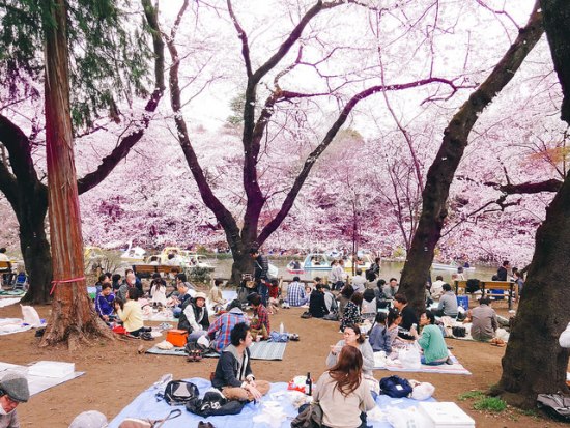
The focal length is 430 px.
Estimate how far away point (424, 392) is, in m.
5.609
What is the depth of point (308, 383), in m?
5.508
